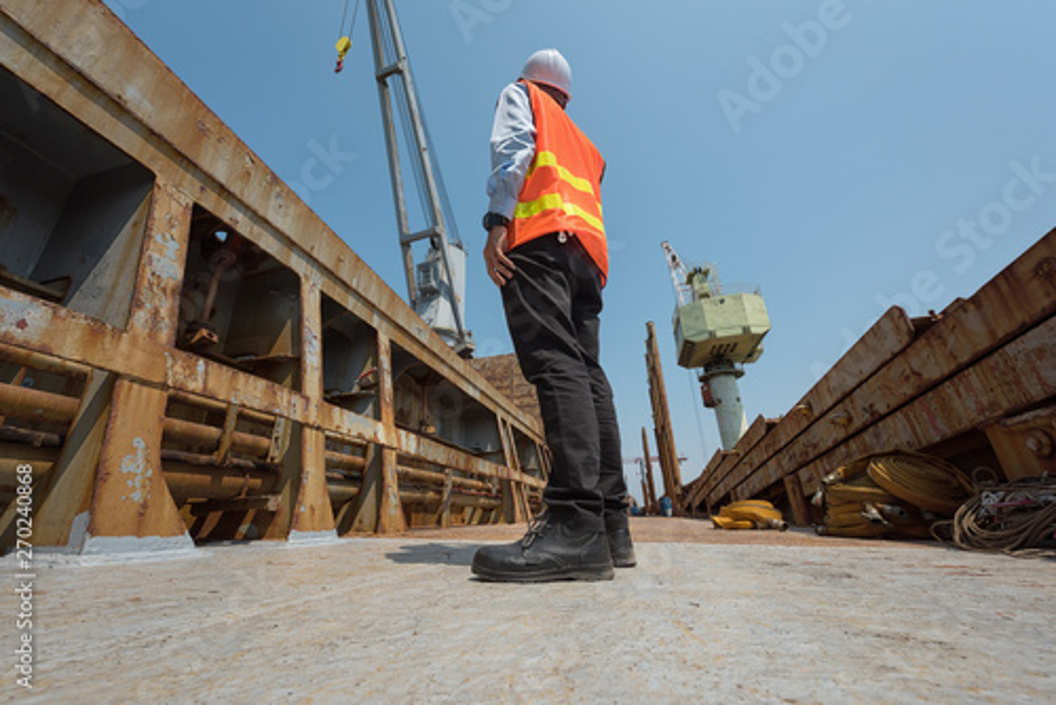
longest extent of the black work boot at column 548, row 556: 0.35 m
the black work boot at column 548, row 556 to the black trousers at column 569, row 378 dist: 0.50 m
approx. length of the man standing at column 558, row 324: 1.69 m
